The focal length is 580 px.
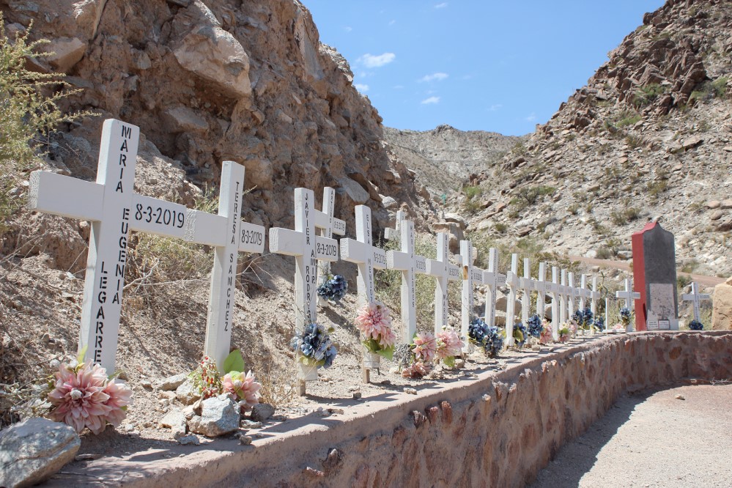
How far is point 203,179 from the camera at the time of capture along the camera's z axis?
779cm

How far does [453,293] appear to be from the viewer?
1056cm

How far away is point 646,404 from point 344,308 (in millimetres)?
4840

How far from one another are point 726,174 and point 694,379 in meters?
19.0

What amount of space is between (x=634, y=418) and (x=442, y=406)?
5.37 metres

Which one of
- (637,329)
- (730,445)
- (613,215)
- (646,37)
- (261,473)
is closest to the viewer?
(261,473)

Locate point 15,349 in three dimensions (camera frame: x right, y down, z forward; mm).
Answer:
(-1824, 550, 3029)

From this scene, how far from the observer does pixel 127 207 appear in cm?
269

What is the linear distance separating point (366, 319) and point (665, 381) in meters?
8.34

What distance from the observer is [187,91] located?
27.1 ft

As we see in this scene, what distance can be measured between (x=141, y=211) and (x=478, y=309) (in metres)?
8.50

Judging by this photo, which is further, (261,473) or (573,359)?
(573,359)

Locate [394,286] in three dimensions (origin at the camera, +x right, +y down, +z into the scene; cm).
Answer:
(44, 66, 903)

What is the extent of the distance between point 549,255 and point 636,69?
20.4 m

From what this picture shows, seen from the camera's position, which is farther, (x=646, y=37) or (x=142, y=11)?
(x=646, y=37)

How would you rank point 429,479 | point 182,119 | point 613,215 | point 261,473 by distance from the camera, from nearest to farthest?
1. point 261,473
2. point 429,479
3. point 182,119
4. point 613,215

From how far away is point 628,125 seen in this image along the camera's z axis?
3275cm

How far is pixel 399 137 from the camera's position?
2178 inches

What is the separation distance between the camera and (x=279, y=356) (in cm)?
538

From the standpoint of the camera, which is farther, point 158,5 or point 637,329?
point 637,329

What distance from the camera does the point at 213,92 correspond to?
333 inches

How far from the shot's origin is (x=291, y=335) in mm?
5957

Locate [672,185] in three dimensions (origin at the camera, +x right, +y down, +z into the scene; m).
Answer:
(14.29, -2.75, 27.19)
